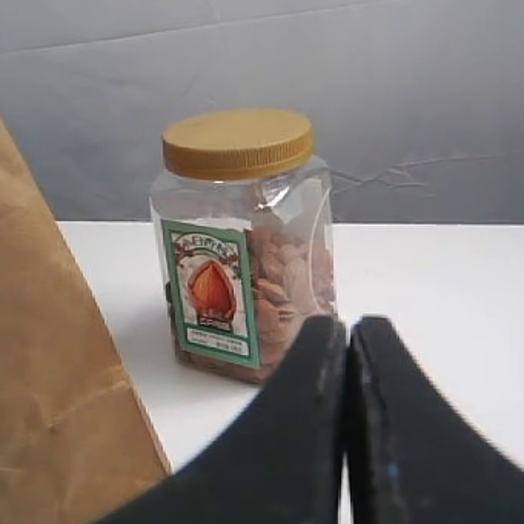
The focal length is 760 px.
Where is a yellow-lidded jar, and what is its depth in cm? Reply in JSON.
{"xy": [240, 206], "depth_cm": 47.0}
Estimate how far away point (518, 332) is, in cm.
55.6
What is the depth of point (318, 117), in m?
1.033
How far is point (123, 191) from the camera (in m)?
1.100
